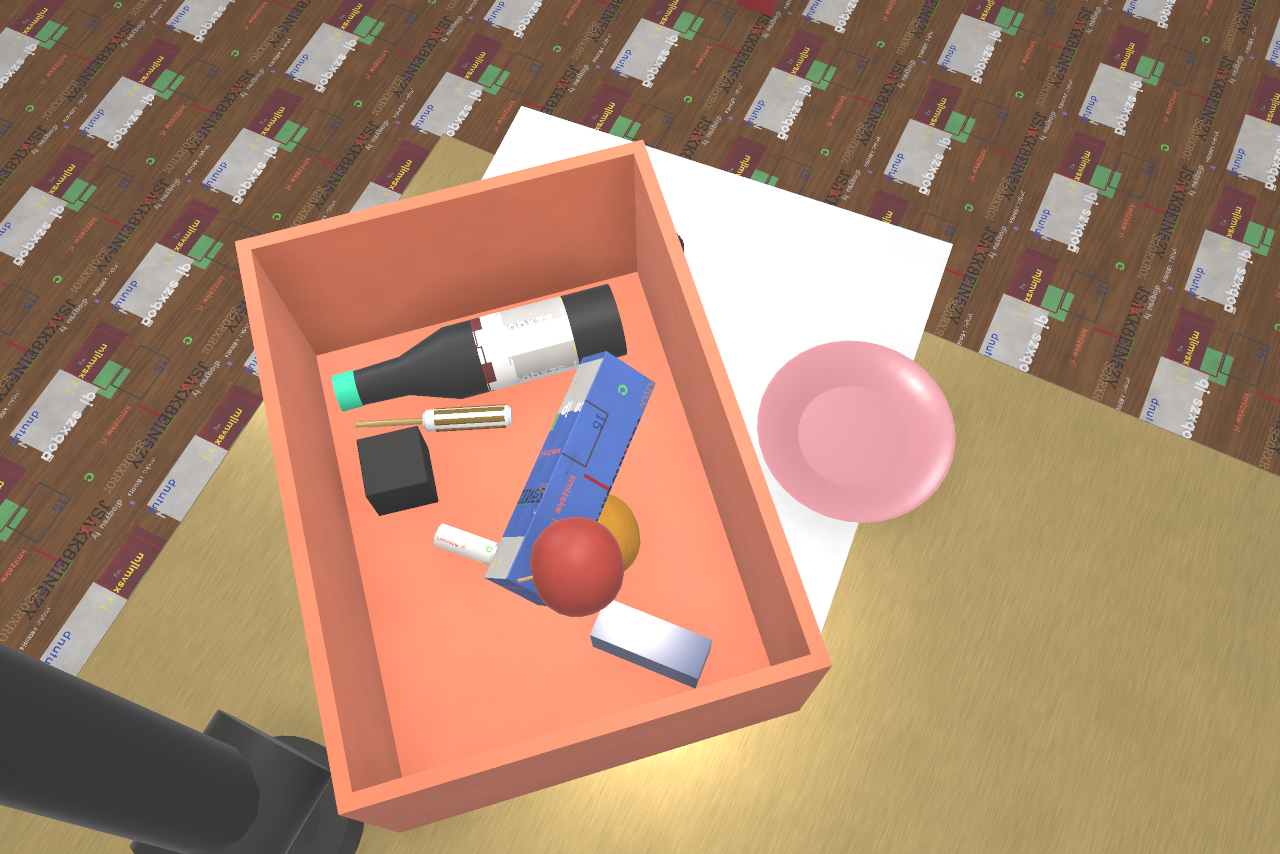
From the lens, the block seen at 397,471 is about 861 mm away.
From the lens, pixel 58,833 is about 811 mm away.
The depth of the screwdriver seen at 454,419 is 910 mm.
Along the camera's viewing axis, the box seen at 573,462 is 796 mm out.
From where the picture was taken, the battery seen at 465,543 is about 869 mm away.
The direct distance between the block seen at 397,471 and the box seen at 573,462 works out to 152 mm.
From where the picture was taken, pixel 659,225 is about 803 mm away.
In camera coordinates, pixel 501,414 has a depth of 911 mm.
